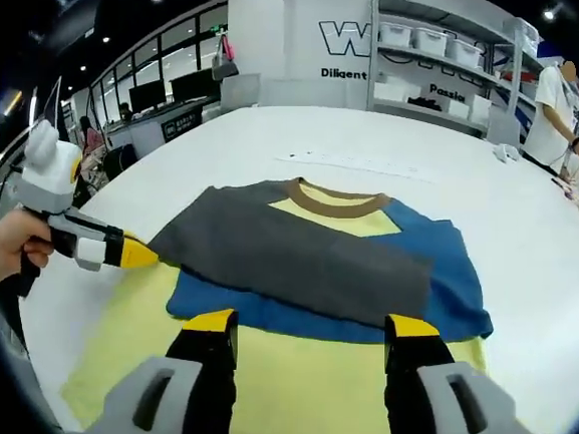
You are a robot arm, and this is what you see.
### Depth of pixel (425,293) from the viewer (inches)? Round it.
6

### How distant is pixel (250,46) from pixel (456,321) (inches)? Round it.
106

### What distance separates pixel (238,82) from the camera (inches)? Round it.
74

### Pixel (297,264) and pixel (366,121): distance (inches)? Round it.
25

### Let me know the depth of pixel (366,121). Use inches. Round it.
25

